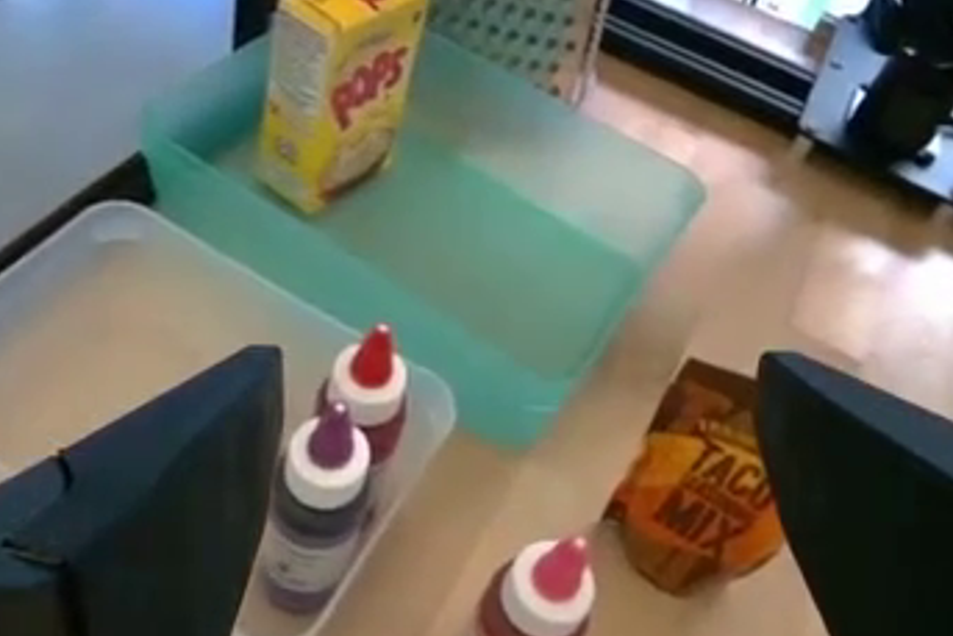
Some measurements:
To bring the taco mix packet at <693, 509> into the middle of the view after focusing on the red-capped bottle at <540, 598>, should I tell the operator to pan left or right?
right
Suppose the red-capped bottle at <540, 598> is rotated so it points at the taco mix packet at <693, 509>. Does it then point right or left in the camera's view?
right
